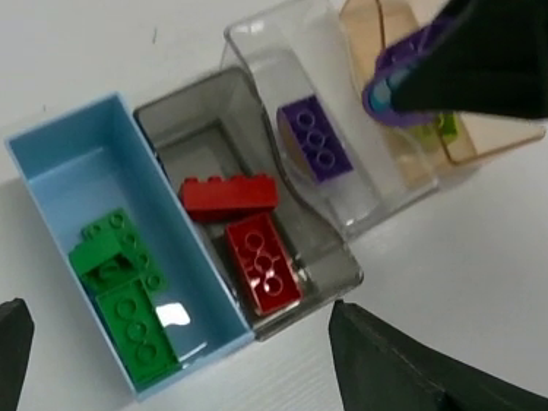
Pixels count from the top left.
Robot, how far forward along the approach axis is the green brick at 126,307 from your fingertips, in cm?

roughly 12.1 cm

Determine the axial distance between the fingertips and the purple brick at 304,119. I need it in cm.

roughly 25.6 cm

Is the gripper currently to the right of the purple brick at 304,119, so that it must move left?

no

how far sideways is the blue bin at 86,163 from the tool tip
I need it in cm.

7.4 cm to the left

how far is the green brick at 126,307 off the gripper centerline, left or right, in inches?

1.6 in to the left

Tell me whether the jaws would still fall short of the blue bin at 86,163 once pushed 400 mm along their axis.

no

